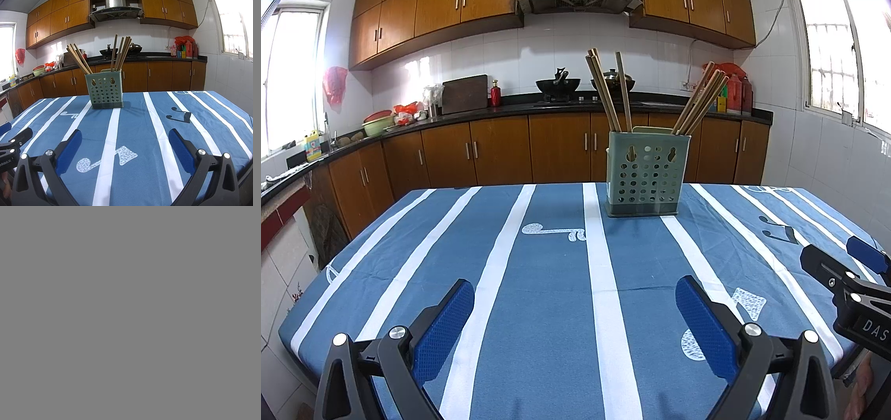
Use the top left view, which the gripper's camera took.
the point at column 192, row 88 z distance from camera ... 1.61 m
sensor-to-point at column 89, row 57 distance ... 1.84 m
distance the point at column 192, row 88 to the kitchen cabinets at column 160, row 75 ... 0.70 m
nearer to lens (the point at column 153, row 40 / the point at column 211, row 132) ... the point at column 211, row 132
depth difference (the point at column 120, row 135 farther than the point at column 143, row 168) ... 0.09 m
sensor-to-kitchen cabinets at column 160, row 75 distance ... 1.51 m
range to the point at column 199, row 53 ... 1.53 m
